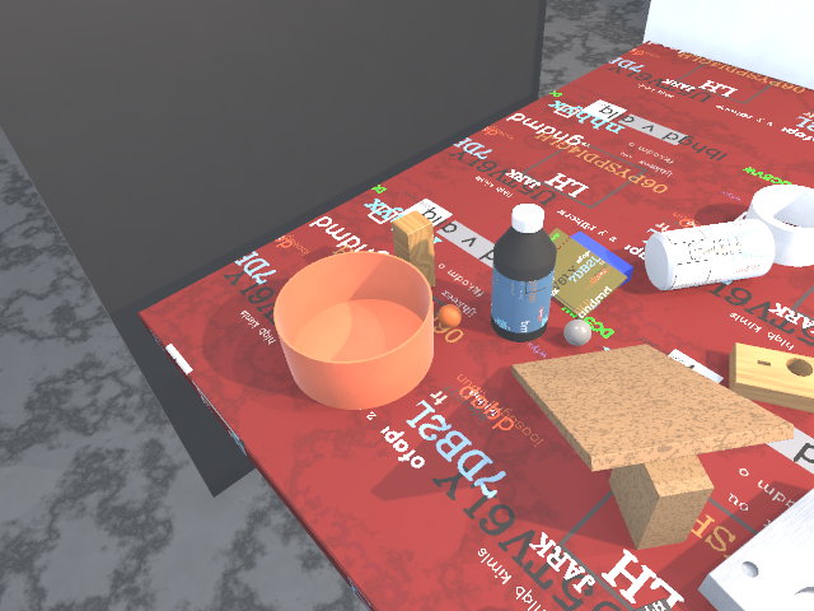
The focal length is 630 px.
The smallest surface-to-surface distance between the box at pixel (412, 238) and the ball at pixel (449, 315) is 1.9 in.
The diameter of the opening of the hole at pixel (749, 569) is 0.5 in.
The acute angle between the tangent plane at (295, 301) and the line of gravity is 1°.
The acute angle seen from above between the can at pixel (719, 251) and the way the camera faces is 86°.
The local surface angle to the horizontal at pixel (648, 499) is 90°.
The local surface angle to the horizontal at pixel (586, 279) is 23°.
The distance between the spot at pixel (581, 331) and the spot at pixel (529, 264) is 4.1 in.
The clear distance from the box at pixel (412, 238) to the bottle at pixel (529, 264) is 3.2 in.
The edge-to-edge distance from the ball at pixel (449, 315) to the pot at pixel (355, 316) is 0.4 in.
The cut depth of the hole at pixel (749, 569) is 0.2 in.
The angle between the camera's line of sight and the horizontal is 45°.
